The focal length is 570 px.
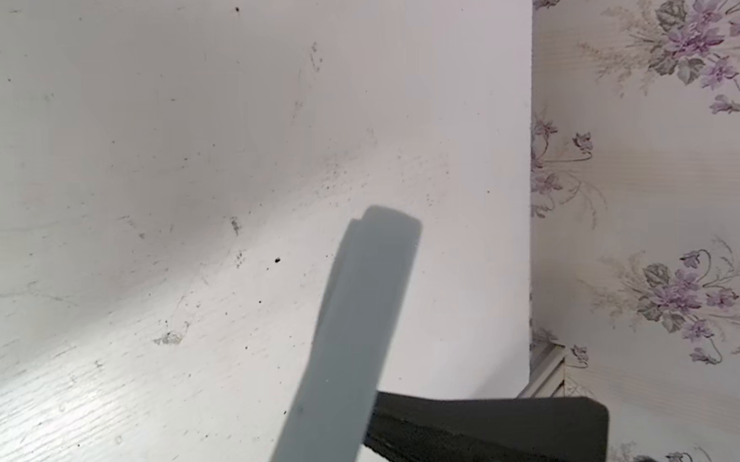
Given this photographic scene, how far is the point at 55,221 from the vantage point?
21.3 centimetres

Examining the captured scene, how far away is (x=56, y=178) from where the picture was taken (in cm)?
21.2

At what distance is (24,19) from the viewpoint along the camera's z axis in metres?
0.196

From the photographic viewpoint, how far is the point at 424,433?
0.171 m

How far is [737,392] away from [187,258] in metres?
0.584

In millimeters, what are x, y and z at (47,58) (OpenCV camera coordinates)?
(-124, -62, 204)

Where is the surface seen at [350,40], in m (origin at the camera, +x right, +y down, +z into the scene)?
(-0.014, -0.105, 0.341)

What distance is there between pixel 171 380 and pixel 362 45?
0.213 meters

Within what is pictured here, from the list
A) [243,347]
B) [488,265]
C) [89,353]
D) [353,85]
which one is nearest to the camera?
[89,353]

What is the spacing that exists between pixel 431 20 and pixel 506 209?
0.640ft

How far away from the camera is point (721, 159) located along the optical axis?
56.6cm

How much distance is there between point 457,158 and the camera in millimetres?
456

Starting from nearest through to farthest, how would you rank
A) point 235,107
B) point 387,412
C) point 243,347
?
point 387,412 < point 235,107 < point 243,347

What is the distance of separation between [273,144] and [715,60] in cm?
43.2

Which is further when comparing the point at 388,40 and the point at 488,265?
the point at 488,265

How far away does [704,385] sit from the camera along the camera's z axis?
63.4 centimetres

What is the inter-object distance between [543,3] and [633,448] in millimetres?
474

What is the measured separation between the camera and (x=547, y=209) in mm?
671

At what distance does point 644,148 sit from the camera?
0.599 meters

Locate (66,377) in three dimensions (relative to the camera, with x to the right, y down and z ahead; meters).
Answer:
(-0.130, 0.058, 0.224)

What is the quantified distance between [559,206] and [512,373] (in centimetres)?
18.3

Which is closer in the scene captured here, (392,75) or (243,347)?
(243,347)

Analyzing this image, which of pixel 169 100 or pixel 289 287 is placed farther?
pixel 289 287
